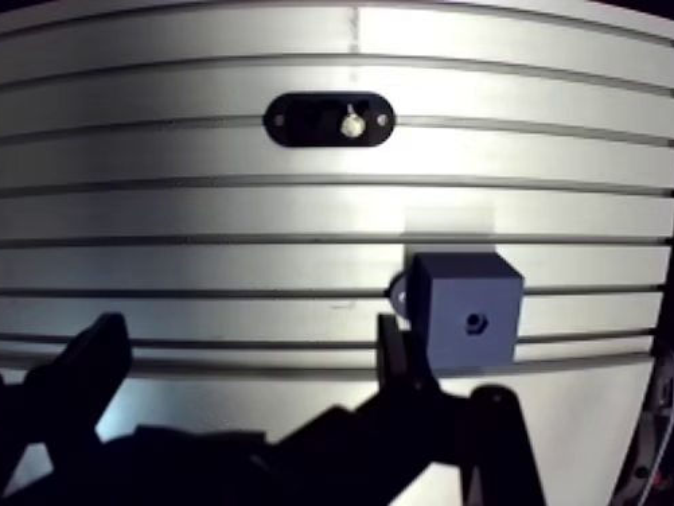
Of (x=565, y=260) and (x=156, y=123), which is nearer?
(x=156, y=123)

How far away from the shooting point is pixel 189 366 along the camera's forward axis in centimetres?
46.8

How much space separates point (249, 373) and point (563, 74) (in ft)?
1.298

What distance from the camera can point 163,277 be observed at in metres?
0.443

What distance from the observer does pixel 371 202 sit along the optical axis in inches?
16.94

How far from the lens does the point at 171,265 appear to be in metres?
0.440

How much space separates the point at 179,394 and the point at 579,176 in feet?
1.388

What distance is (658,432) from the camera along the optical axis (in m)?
0.484

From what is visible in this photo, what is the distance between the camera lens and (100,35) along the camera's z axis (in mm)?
383

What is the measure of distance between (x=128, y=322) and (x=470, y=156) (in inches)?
13.51

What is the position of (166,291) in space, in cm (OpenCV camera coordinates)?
(-15.5, 3.4, 45.0)

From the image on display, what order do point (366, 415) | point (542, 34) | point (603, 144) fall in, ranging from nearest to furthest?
1. point (366, 415)
2. point (542, 34)
3. point (603, 144)

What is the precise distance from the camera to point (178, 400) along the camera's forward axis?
46.4cm

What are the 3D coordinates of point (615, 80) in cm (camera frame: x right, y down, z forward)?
(25.7, -16.2, 40.8)

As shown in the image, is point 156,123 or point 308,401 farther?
point 308,401

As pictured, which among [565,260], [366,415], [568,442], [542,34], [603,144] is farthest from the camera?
[568,442]

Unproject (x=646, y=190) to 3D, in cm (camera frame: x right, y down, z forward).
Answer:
(30.3, -6.3, 43.8)

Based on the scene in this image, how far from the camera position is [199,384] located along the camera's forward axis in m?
0.460

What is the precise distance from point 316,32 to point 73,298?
32.6cm

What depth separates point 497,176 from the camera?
43.3 centimetres

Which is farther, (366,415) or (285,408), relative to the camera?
(285,408)

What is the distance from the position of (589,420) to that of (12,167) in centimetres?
63.8

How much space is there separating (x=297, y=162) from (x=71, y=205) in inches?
8.27
